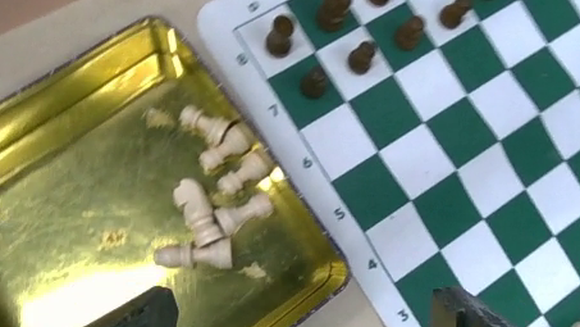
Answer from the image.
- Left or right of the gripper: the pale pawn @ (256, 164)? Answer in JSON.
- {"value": "left"}
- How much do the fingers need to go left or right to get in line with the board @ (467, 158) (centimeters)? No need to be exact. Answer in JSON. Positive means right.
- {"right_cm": 9}
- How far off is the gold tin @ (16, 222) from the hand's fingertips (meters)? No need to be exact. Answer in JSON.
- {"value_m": 0.23}
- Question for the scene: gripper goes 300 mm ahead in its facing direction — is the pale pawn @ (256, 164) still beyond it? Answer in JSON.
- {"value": false}
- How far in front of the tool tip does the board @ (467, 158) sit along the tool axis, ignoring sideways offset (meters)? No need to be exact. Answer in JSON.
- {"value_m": 0.18}
